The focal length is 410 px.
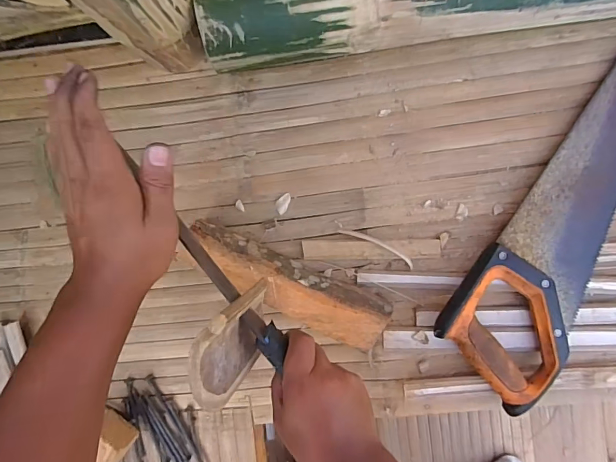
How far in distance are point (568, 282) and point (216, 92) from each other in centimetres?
46.2

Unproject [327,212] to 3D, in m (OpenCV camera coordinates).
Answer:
(0.023, -0.022, 0.490)

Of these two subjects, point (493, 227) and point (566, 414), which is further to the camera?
point (566, 414)

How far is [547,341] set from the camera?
1.472ft

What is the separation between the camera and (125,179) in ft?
0.916

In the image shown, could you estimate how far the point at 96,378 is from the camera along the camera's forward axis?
281 mm

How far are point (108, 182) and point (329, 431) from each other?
25.6 cm

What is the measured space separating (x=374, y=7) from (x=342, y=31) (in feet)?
0.123

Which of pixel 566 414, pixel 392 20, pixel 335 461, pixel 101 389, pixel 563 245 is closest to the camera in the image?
pixel 101 389

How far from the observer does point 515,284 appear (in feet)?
1.485

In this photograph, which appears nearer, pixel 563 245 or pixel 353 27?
pixel 353 27

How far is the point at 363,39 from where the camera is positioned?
1.391ft

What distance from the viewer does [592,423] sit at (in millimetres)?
939

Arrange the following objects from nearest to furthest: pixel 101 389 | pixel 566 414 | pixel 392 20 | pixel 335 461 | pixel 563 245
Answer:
1. pixel 101 389
2. pixel 335 461
3. pixel 392 20
4. pixel 563 245
5. pixel 566 414

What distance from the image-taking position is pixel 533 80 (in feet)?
1.574

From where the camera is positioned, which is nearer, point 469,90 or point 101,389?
point 101,389

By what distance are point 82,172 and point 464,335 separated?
0.393 meters

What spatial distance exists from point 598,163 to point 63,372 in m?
0.551

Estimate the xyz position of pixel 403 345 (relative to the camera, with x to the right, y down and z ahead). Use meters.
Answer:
(0.110, 0.132, 0.474)

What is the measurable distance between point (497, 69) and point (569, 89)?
0.084 meters

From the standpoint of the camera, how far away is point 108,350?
289 mm

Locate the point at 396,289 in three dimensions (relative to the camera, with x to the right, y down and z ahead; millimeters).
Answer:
(105, 70, 491)

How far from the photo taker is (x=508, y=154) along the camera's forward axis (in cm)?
48.5
